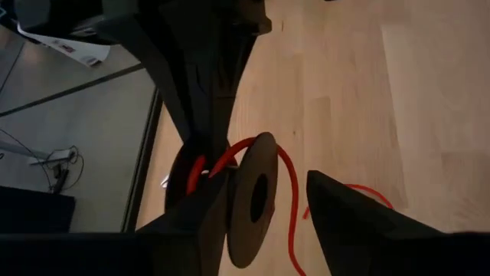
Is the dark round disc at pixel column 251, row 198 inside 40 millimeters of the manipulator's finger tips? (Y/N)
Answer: Y
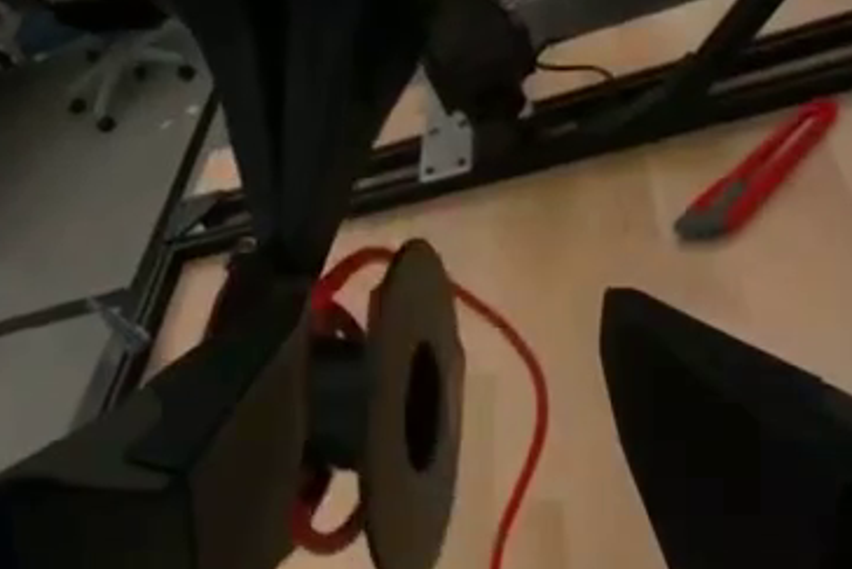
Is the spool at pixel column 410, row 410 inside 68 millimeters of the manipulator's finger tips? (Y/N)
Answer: Y
